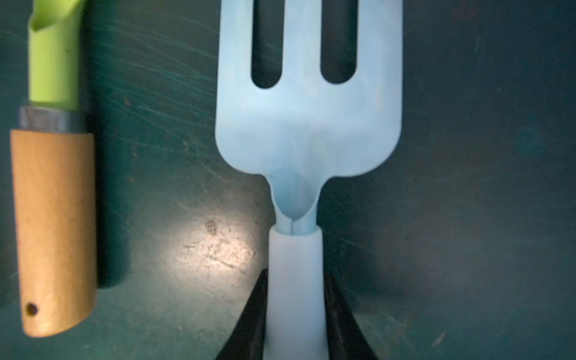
**Distance from camera: which is greater, point (246, 342) or point (115, 227)?**
It's point (115, 227).

**What's the distance from my viewpoint to point (468, 302)? Use mm.**
About 98 mm from the camera.

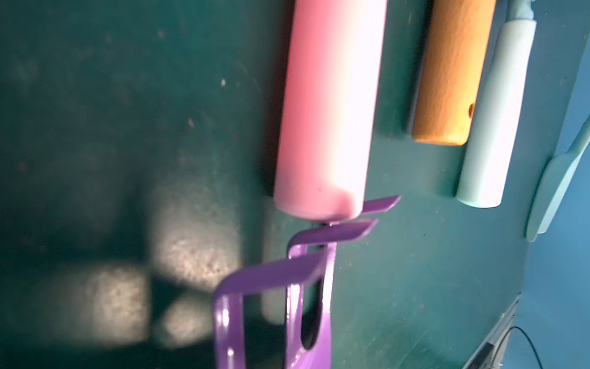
**Distance from camera: which is greater, point (490, 215) or point (440, 227)?**
It's point (490, 215).

**What's the distance from my viewpoint to point (554, 130)? Use mm.**
About 446 mm from the camera.

